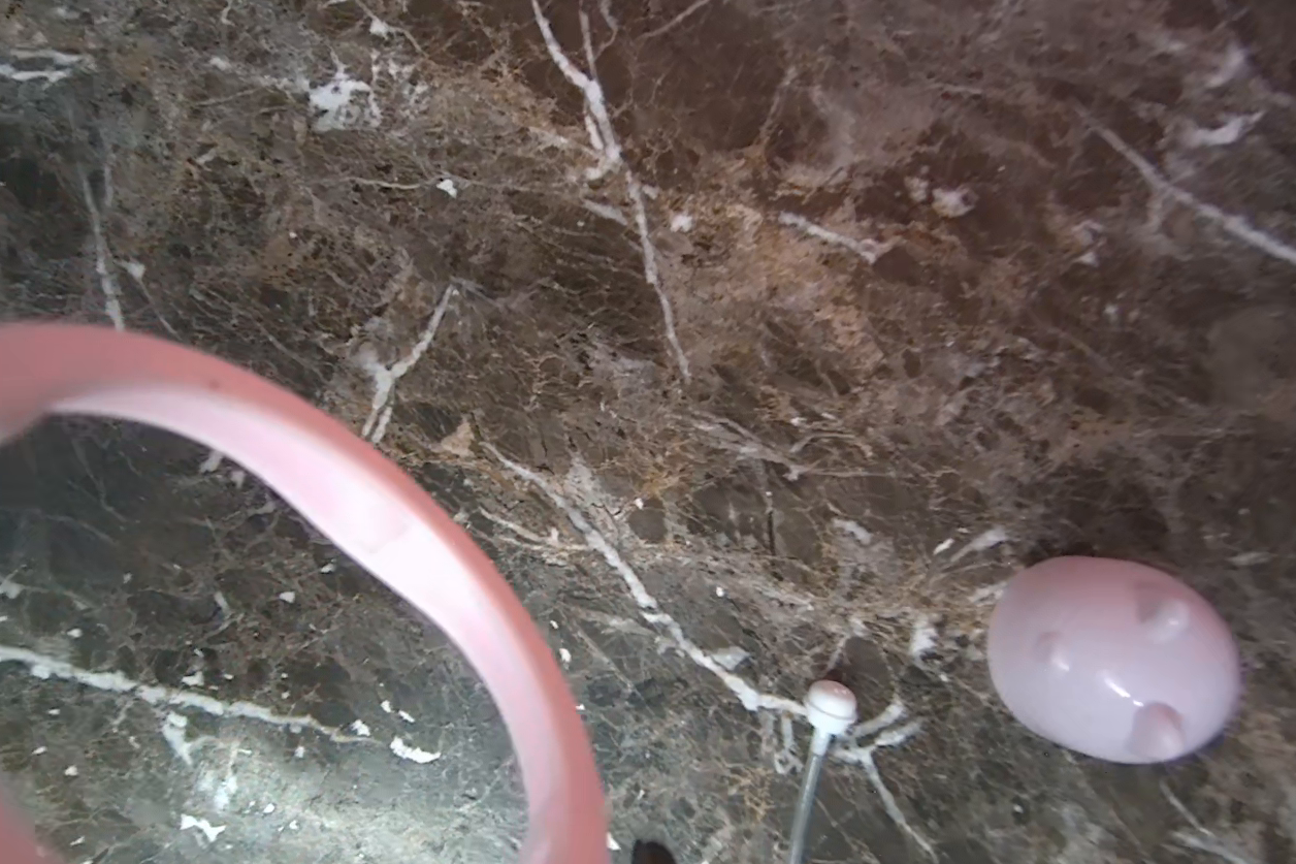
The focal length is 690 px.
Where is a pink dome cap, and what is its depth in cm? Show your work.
Pixel: (1113, 656)
Edge pixels: (1084, 753), (1146, 565)
Apparent size = √((1146 - 1084)² + (753 - 565)²) = 198 px
Actual size ≈ 6.3 cm
Depth = focal length × actual size / apparent size = 690 × 6.3 / 198 = 22.0 cm
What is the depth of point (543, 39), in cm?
29.9
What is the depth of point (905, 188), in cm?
28.4
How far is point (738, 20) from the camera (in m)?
0.293
